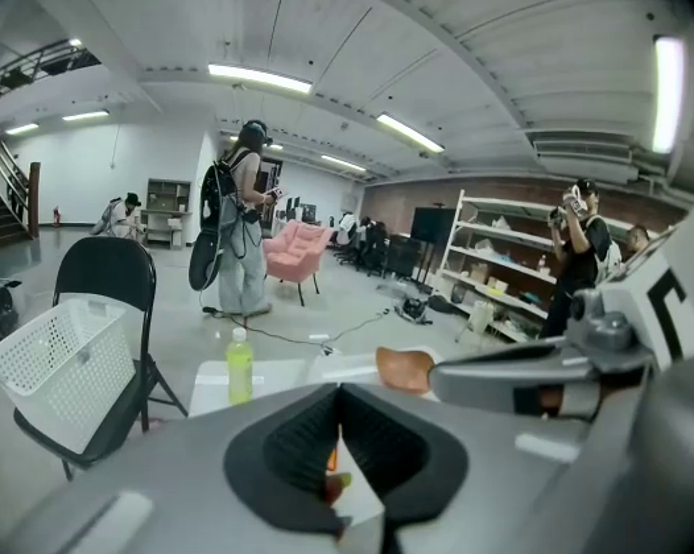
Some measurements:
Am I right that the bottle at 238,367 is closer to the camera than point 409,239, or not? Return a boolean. True
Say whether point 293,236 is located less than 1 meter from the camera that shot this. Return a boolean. False
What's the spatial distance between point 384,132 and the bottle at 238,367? ~3.88 meters
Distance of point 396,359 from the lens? ~0.70 meters
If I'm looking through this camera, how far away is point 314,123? ~3.45 meters
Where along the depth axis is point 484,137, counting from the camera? ~2.46 meters
